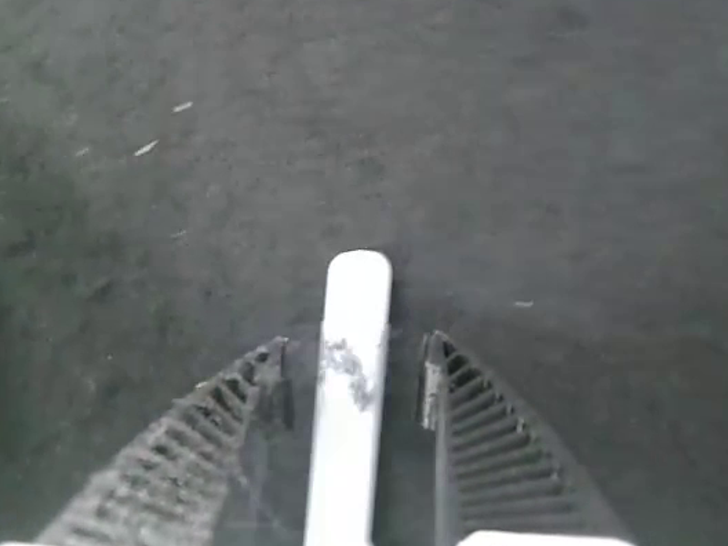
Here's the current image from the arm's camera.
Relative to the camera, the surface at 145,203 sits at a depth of 15.2 cm.
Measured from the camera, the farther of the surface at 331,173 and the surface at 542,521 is the surface at 331,173.
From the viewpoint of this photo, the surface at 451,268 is 14.3 cm away.
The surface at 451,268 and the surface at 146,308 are 7.3 cm apart.
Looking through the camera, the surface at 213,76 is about 15.4 cm away.
